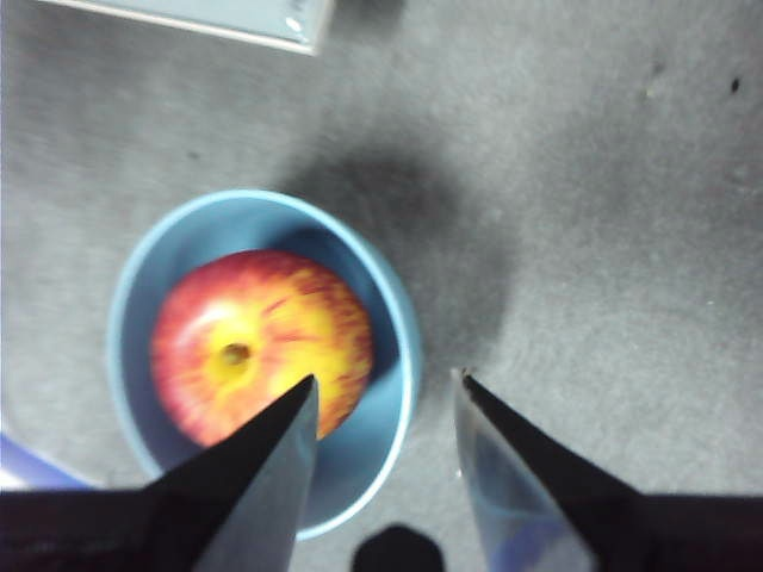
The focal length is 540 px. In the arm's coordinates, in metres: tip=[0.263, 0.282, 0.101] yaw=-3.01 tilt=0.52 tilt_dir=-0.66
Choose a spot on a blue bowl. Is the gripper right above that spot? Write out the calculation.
Blue bowl: pixel (216, 225)
Where the gripper would land: (468, 347)
Error right in the image ≈ -0.086 m
Error up in the image ≈ 0.047 m
Image right, in the arm's axes = (cos(yaw), sin(yaw)) = (cos(-3.01), sin(-3.01)) = (-0.991, -0.131)
Image up, in the arm's axes = (-sin(yaw), cos(yaw)) = (0.131, -0.991)
Move = error right × image right + error up × image up = -0.086 × (-0.991, -0.131) + 0.047 × (0.131, -0.991) = (0.091, -0.035) m
Goal = tip + move = (0.263, 0.282) + (0.091, -0.035) = (0.354, 0.247) m
Length of the move = √(0.091² + (-0.035)²) = 0.097 m
Lined up (within 0.02 m)? 0.097 ≥ 0.02, so no
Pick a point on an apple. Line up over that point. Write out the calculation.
Apple: pixel (255, 321)
Where the gripper would land: (468, 347)
Error right in the image ≈ -0.055 m
Error up in the image ≈ 0.013 m
Image right, in the arm's axes = (cos(yaw), sin(yaw)) = (cos(-3.01), sin(-3.01)) = (-0.991, -0.131)
Image up, in the arm's axes = (-sin(yaw), cos(yaw)) = (0.131, -0.991)
Move = error right × image right + error up × image up = -0.055 × (-0.991, -0.131) + 0.013 × (0.131, -0.991) = (0.056, -0.006) m
Goal = tip + move = (0.263, 0.282) + (0.056, -0.006) = (0.319, 0.276) m
Length of the move = √(0.056² + (-0.006)²) = 0.056 m
Lined up before moving (within 0.02 m)? 0.056 ≥ 0.02, so no
